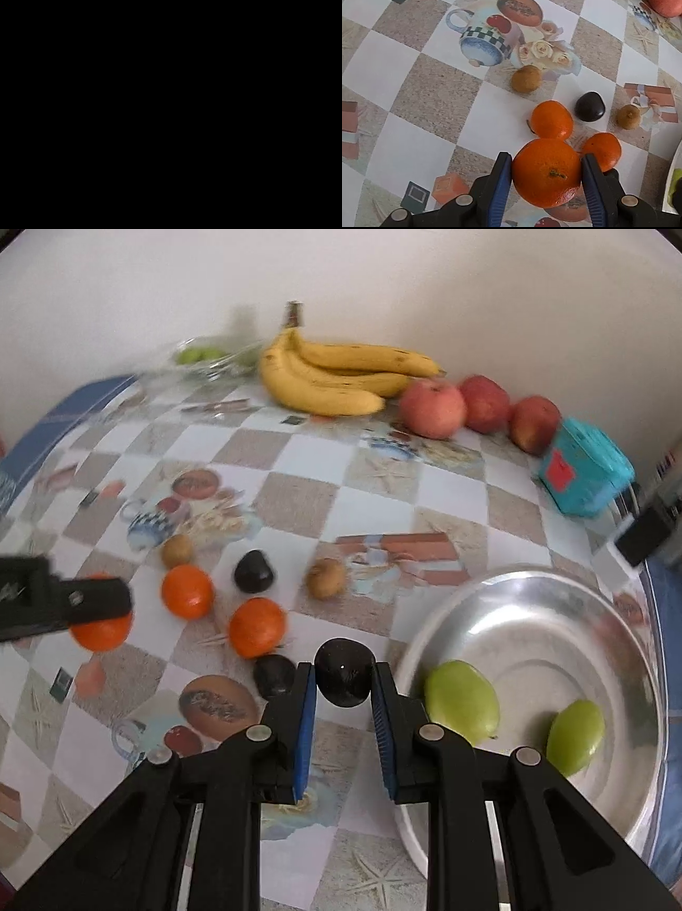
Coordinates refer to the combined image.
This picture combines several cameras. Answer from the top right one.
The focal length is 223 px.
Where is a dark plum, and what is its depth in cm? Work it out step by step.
Location: (589, 106)
Endpoints: (582, 95), (595, 121)
Size in the image = √((595 − 582)² + (121 − 95)²) = 29 px
Actual size ≈ 2.7 cm
Distance from the camera = focal length × actual size ÷ size in the image = 223 × 2.7 ÷ 29 = 20.8 cm
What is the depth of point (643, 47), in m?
0.28
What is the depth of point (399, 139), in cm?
15.2
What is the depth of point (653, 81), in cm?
26.8
